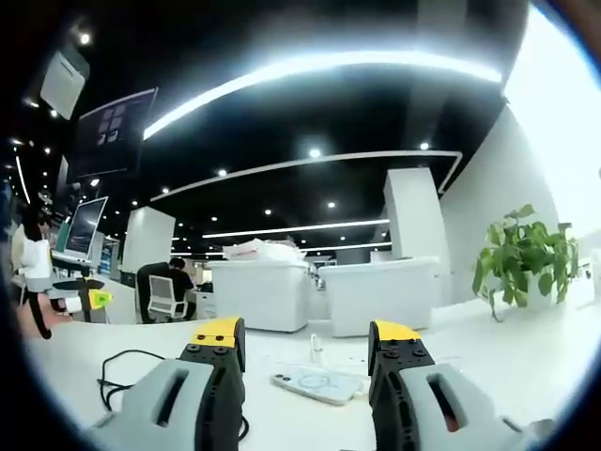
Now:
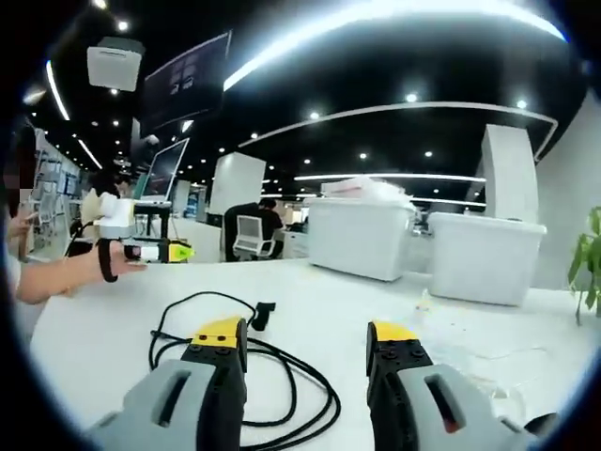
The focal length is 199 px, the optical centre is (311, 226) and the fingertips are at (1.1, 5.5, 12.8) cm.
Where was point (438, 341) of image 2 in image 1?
[336, 373]
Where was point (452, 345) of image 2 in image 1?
[349, 374]
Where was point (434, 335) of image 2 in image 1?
[333, 369]
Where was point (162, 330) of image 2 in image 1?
[106, 379]
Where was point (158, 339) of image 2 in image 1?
[104, 386]
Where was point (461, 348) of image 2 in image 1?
[358, 375]
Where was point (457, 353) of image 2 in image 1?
[353, 381]
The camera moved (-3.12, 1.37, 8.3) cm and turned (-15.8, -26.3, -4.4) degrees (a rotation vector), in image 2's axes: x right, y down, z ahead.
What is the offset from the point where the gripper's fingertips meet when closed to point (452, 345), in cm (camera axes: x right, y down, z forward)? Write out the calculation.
Match in image 1: (349, 374)
Lens distortion: too large to triangulate
Estimated depth ≈ 20.5 cm
Right of the camera ≈ 21.6 cm
Down from the camera ≈ 18.3 cm
Offset = (right, down, depth) − fingertips = (21.6, 18.3, 20.5) − (1.1, 5.5, 12.8) = (20.5, 12.8, 7.7) cm
Between the fingers? no
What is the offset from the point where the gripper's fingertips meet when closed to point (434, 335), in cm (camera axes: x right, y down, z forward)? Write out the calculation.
Match in image 1: (333, 369)
Lens distortion: too large to triangulate
Estimated depth ≈ 24.6 cm
Right of the camera ≈ 20.5 cm
Down from the camera ≈ 18.2 cm
Offset = (right, down, depth) − fingertips = (20.5, 18.2, 24.6) − (1.1, 5.5, 12.8) = (19.4, 12.7, 11.8) cm
Between the fingers? no
